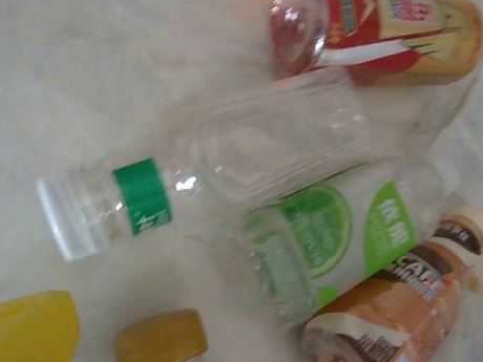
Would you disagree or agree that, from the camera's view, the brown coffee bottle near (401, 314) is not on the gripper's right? disagree
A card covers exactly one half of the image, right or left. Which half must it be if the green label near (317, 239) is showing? left
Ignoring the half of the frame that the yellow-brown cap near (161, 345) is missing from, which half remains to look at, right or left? left
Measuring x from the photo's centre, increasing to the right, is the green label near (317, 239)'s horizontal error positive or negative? positive
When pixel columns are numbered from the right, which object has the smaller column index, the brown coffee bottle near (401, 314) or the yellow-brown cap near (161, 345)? the brown coffee bottle
